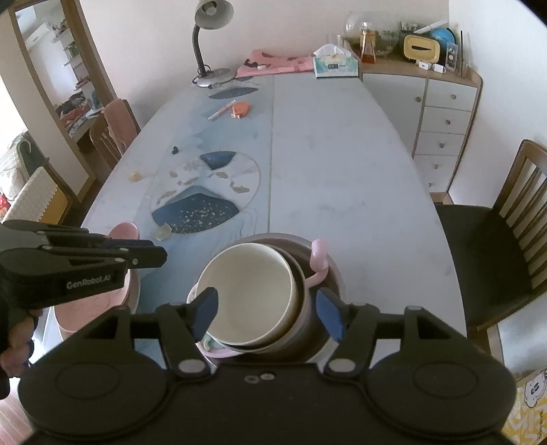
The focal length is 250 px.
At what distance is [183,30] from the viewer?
916 mm

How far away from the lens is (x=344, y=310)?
0.311ft

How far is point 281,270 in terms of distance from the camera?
0.878 feet

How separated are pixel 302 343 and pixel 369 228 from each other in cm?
21.9

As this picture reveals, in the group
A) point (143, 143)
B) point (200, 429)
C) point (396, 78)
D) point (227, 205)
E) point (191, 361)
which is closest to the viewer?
point (200, 429)

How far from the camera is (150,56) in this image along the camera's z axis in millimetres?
1011

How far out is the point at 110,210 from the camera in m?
0.542

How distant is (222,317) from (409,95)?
1081 millimetres

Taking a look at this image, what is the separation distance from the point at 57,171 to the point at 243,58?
183.1 centimetres

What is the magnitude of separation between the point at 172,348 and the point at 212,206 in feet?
1.432

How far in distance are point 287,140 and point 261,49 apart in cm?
82.0

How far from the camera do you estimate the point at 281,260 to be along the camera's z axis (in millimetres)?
268

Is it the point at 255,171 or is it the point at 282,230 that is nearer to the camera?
the point at 282,230

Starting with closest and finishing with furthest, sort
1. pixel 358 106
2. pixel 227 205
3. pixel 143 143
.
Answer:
pixel 227 205
pixel 358 106
pixel 143 143

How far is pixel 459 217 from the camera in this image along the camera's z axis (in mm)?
735

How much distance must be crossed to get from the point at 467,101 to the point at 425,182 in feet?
1.775

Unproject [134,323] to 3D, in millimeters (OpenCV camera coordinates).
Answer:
(-48, 32, 78)

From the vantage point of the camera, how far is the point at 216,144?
619mm

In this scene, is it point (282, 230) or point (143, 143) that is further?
point (143, 143)

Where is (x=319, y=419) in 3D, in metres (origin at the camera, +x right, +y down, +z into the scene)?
(0.010, 0.037, 0.040)

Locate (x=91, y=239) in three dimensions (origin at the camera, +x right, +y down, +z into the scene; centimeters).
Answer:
(-14.3, 0.4, 17.0)

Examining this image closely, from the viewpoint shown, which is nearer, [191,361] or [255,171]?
[191,361]

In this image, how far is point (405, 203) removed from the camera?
412mm
